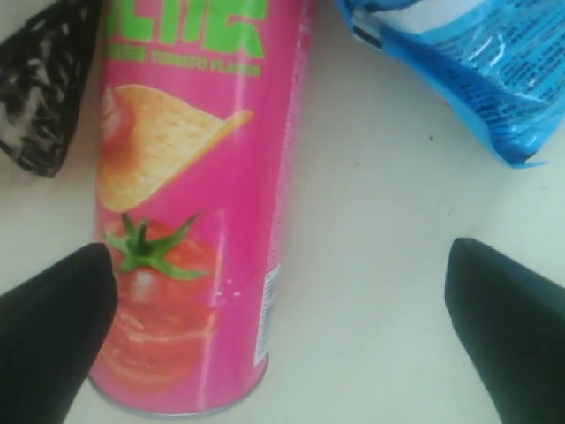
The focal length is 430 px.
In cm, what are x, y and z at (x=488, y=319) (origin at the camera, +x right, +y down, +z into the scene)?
(4.3, 2.6, 9.1)

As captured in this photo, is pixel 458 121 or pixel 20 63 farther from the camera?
pixel 458 121

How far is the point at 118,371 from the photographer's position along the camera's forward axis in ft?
0.449

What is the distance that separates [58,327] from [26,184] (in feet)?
0.521

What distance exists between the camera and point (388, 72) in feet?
0.597

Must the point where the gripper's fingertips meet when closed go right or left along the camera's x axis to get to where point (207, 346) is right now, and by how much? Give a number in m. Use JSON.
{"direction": "left", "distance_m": 0.024}

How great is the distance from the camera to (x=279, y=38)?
123mm

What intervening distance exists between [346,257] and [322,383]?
6.4cm

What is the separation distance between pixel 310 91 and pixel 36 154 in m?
0.108

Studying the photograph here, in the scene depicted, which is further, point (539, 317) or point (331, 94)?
point (331, 94)

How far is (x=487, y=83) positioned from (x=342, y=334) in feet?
0.419

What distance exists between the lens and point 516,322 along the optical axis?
0.273ft

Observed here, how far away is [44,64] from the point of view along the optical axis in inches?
4.94

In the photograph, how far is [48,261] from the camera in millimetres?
224

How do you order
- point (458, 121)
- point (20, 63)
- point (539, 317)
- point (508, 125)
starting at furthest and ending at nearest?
point (458, 121), point (508, 125), point (20, 63), point (539, 317)

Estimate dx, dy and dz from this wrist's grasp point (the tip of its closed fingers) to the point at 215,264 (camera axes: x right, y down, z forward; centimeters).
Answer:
(-2.1, -1.0, 1.0)

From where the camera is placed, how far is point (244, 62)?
0.390 feet

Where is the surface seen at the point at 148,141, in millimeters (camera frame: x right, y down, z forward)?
(-37, -14, 121)

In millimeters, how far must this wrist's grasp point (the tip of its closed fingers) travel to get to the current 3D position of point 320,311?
89

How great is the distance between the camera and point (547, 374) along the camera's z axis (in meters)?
0.072

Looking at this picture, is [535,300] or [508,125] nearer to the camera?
[535,300]

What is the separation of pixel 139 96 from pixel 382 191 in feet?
0.368

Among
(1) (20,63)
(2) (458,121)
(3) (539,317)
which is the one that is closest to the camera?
(3) (539,317)

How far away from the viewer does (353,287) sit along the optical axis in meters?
0.199

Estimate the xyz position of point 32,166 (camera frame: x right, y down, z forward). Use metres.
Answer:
(-0.080, -0.008, 0.142)

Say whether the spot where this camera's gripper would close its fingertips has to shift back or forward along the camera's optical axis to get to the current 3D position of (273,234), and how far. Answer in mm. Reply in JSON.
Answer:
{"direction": "forward", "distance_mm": 24}

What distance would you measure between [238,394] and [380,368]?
8.4 cm
